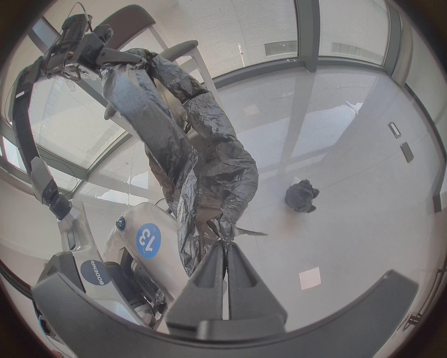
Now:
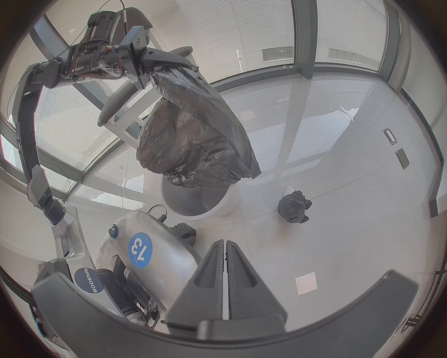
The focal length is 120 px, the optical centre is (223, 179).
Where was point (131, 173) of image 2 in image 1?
[137, 169]
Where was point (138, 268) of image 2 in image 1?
[146, 258]
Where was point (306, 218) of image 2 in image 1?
[314, 208]
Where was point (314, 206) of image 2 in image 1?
[321, 196]
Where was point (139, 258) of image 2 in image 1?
[147, 249]
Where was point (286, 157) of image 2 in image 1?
[291, 149]
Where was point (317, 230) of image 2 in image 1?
[323, 221]
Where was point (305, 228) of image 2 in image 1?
[312, 218]
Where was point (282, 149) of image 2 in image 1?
[287, 142]
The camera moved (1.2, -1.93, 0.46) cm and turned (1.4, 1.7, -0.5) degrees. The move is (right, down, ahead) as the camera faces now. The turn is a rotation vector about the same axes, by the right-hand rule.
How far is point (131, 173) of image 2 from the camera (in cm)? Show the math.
Same point in image 1: (137, 169)
Lens distortion: too large to triangulate
Estimated depth: about 76.0 cm
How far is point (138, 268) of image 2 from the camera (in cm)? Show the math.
Same point in image 1: (146, 258)
Lens distortion: too large to triangulate
Estimated depth: about 22.9 cm
